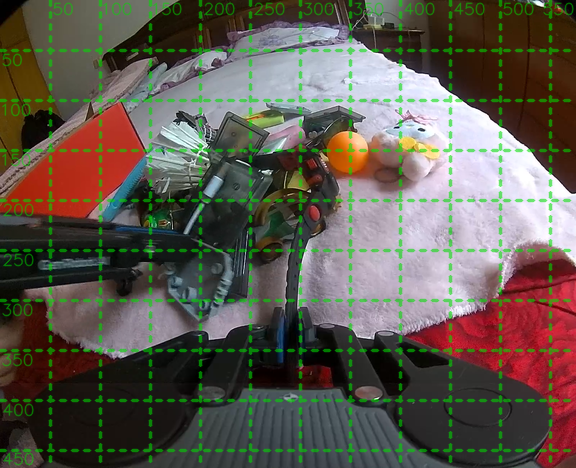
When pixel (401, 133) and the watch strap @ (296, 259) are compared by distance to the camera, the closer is the watch strap @ (296, 259).
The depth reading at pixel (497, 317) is 5.1 inches.
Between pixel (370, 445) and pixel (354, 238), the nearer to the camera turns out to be pixel (370, 445).
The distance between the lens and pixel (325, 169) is 6.0 inches.
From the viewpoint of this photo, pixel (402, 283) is 6.2 inches away.
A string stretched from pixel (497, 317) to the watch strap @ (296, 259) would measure 5.2 inches.
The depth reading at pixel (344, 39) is 46.7 inches.
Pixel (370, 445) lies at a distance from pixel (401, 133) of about 9.5 inches.
